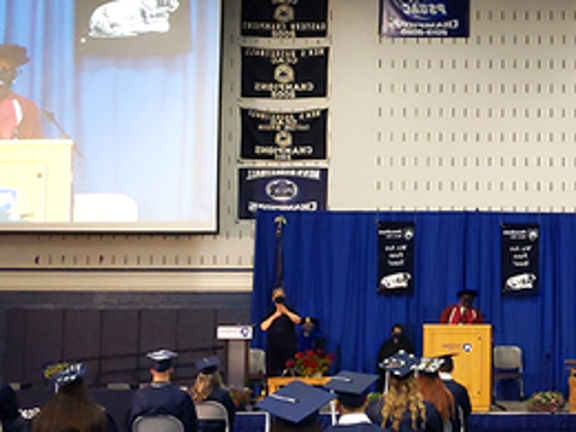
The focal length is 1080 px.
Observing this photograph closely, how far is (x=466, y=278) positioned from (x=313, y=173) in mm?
3065

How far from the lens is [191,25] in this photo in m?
17.8

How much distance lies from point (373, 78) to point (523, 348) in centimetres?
509

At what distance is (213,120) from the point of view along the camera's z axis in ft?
57.3

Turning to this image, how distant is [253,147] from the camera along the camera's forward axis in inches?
715

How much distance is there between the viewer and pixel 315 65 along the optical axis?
717 inches

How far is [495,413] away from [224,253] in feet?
18.4

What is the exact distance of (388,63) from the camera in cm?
1807

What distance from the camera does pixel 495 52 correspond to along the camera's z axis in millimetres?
17757

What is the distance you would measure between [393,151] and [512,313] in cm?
333

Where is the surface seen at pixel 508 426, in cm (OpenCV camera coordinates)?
(297, 286, 1435)

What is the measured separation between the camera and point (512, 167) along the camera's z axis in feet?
57.5

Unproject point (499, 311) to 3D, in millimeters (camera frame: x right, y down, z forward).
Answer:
(3348, 1507, 16953)

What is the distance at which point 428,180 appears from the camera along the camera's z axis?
17.8 meters

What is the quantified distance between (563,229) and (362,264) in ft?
10.7

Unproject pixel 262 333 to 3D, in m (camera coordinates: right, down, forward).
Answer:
(-0.37, 1.85, 17.26)

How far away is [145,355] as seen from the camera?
17.5m

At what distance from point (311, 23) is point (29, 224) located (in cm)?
545
